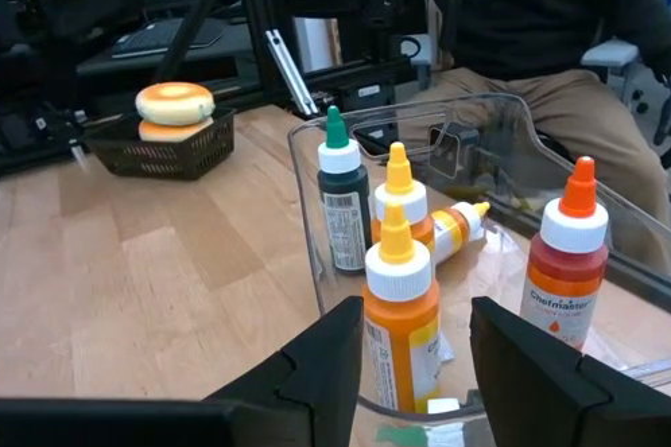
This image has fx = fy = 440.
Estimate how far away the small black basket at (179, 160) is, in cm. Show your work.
True size ≈ 16.8 cm
Opposite edges: (93, 152), (234, 142)
Size in the image = √((234 - 93)² + (152 - 142)²) = 141 px
Distance from the camera = focal length × true size / size in the image = 440 × 16.8 / 141 = 52.4 cm
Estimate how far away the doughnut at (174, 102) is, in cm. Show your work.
True size ≈ 8.4 cm
Opposite edges: (136, 104), (213, 104)
Size in the image = 213 - 136 = 77 px
Distance from the camera = focal length × true size / size in the image = 440 × 8.4 / 77 = 48.0 cm
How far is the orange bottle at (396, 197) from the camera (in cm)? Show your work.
True size ≈ 2.8 cm
Opposite edges: (373, 196), (426, 199)
Size in the image = √((426 - 373)² + (199 - 196)²) = 53 px
Distance from the camera = focal length × true size / size in the image = 440 × 2.8 / 53 = 23.2 cm
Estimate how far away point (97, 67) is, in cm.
85.2
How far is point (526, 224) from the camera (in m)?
0.369
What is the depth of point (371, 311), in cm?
18.8
